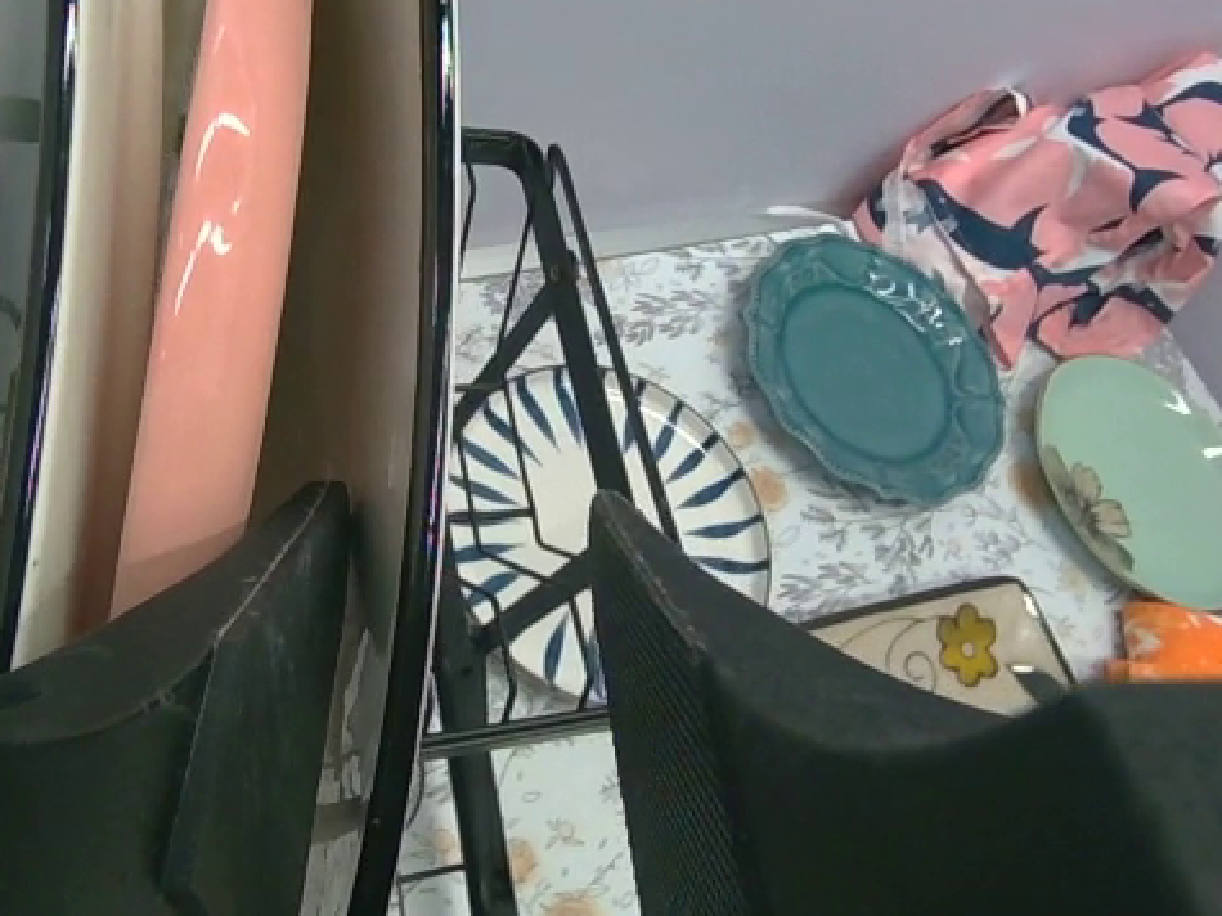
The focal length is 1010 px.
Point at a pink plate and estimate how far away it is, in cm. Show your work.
Pixel: (248, 99)
Endpoints: (174, 195), (294, 205)
Apparent size = √((294 - 174)² + (205 - 195)²) = 120 px
Real size ≈ 1.5 cm
Depth = focal length · real size / apparent size = 1010 · 1.5 / 120 = 12.6 cm
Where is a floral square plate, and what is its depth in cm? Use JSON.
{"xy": [973, 644], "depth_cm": 61.2}
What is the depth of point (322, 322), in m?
0.15
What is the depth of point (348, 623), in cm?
13.7
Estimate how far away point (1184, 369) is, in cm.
82.3
